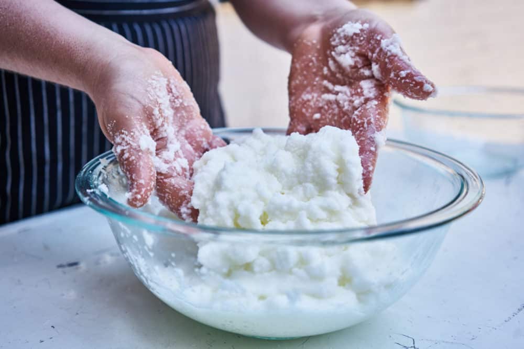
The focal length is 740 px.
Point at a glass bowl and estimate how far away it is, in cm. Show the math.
Position in the image: (293, 260)
Opposite edges: (129, 263), (478, 203)
Apparent size = sqrt((478 - 129)^2 + (263 - 203)^2) = 354 px
Real size: about 25.5 cm
Depth = focal length * real size / apparent size = 740 * 25.5 / 354 = 53.3 cm
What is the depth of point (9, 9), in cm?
64.0
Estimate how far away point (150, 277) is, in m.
0.561
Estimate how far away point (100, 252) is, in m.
0.704
